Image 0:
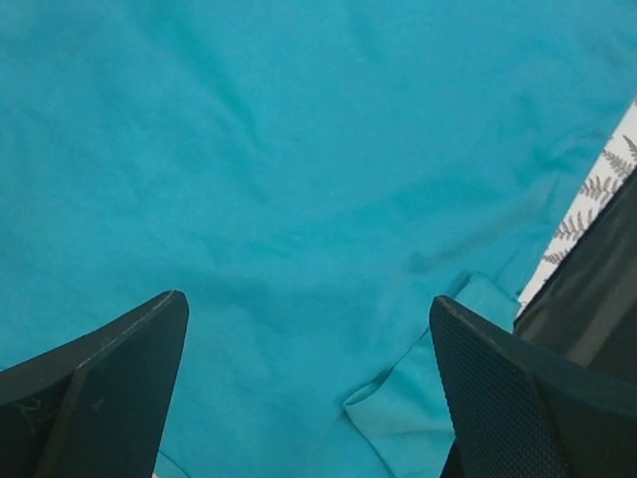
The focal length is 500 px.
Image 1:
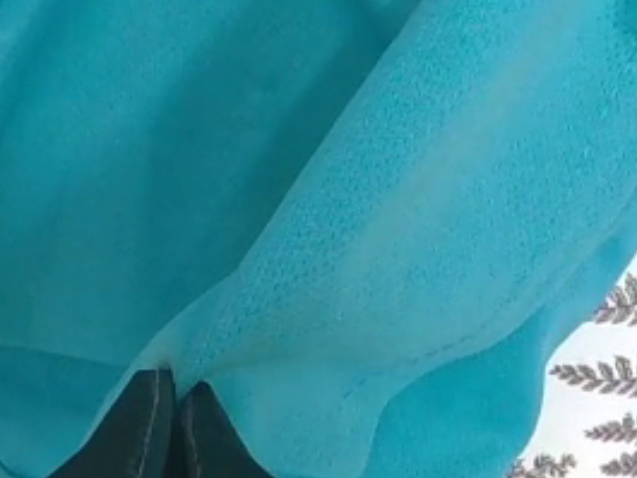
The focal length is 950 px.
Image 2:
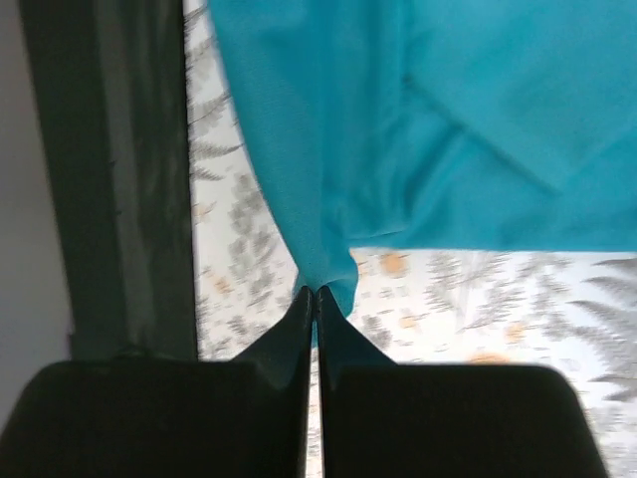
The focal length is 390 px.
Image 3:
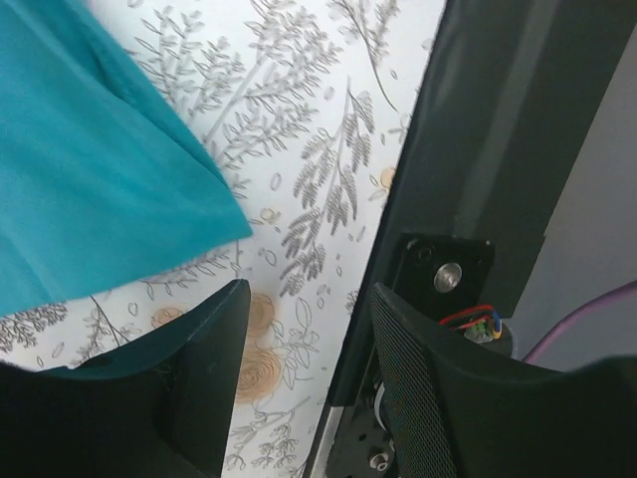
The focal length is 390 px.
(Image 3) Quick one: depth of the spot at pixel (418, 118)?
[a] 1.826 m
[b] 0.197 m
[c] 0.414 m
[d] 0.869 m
b

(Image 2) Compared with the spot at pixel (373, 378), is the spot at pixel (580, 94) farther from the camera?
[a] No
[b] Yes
b

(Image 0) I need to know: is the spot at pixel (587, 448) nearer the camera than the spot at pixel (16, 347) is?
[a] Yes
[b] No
a

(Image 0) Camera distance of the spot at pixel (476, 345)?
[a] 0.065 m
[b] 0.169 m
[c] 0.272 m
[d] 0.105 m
d

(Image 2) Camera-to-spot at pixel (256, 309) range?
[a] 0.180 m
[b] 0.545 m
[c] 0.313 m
c

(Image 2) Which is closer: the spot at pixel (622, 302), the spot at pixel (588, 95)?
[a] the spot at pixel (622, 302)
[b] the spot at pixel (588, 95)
b

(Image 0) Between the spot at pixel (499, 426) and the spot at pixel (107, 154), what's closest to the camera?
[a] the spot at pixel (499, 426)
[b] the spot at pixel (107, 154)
a

